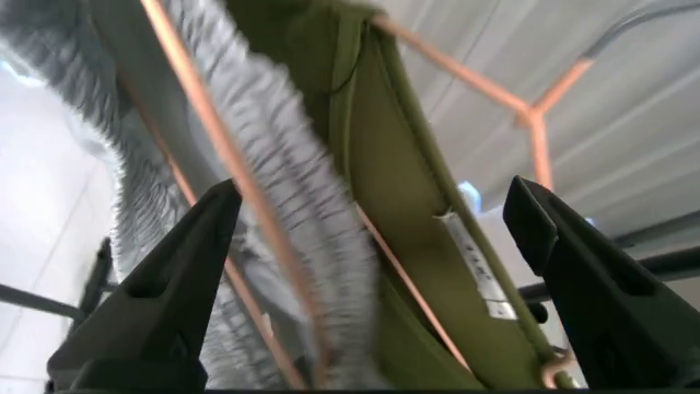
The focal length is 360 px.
**Question:** Find the distance between the spot at pixel (48, 247) and the camera.
A: 958 millimeters
B: 1579 millimeters
**Answer:** A: 958 millimeters

**Question:** Distance between the spot at pixel (39, 206) and the spot at pixel (48, 247) please
A: 289 millimeters
B: 130 millimeters
C: 194 millimeters
**Answer:** B: 130 millimeters

**Question:** is the spot at pixel (492, 27) further away than 500 millimeters from cam
A: No
B: Yes
**Answer:** B: Yes

**Question:** Of the two, the spot at pixel (637, 245) and the spot at pixel (444, 130), which one is farther back?
A: the spot at pixel (444, 130)
B: the spot at pixel (637, 245)
**Answer:** B: the spot at pixel (637, 245)

